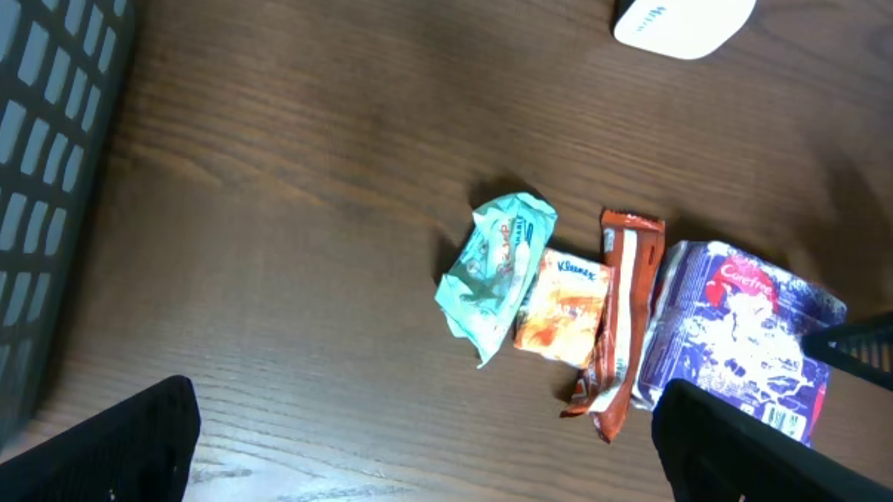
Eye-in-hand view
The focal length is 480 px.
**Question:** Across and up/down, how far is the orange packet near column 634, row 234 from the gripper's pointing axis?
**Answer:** Go 157 millimetres right and 83 millimetres down.

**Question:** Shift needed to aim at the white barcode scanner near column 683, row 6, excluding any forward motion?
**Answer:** Jog 188 millimetres right and 70 millimetres up.

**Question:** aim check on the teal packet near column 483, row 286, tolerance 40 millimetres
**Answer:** No.

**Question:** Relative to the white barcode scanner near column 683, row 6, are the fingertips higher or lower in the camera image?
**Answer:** The fingertips are lower in the camera image.

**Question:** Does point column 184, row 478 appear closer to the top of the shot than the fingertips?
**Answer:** No.

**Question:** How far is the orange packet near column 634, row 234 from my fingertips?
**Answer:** roughly 307 millimetres

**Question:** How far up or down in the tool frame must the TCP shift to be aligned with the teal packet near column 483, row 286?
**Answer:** You'd move 95 millimetres down.

